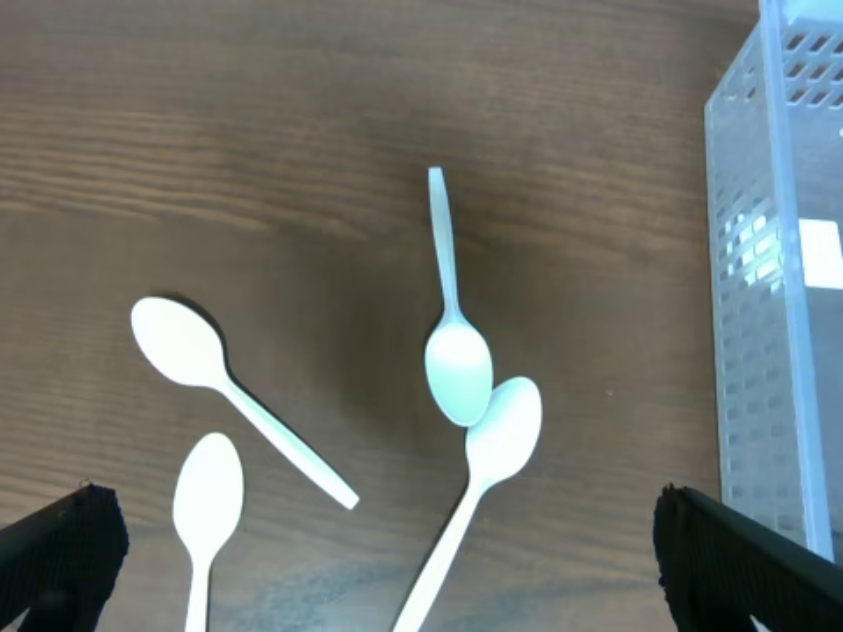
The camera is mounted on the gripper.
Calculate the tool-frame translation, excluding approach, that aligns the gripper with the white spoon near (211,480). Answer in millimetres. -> 93 mm left; 145 mm down
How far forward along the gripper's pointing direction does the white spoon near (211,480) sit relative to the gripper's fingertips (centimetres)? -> Roughly 17.0 cm
